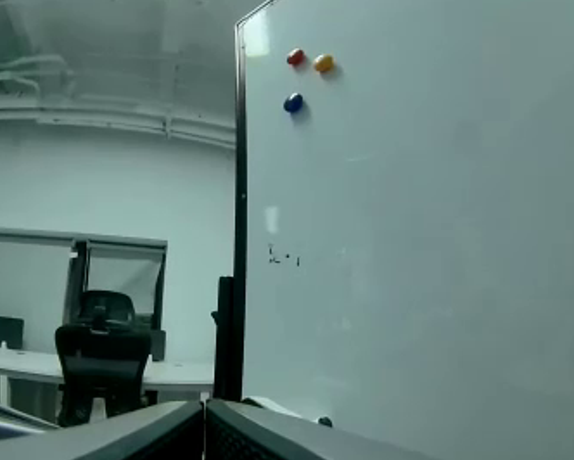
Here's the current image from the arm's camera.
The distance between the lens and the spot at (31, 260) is 154 cm.
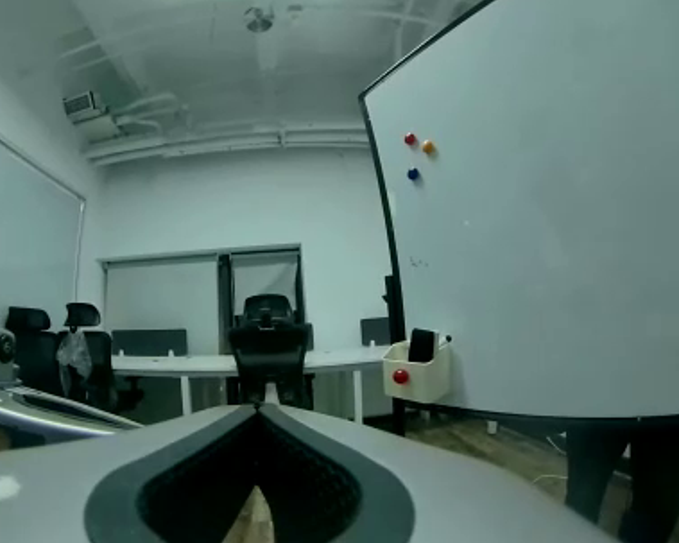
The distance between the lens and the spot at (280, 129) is 237 cm.
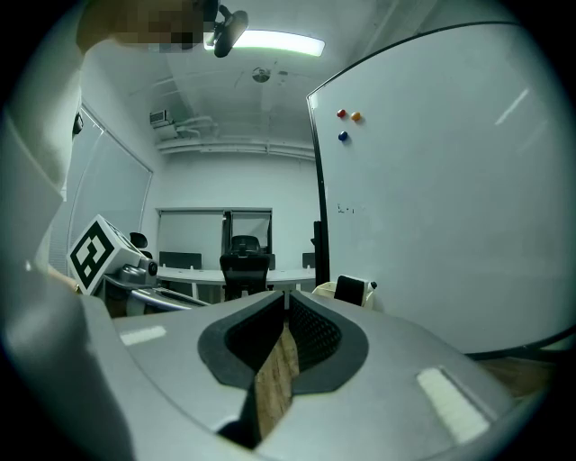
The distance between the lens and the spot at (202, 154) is 222 cm.
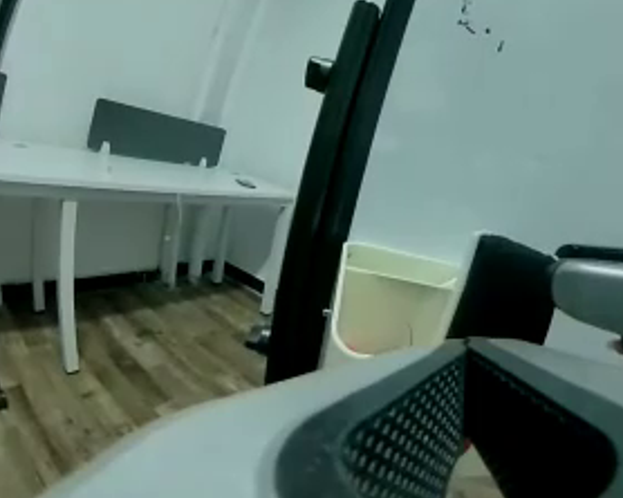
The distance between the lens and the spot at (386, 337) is 21 cm.
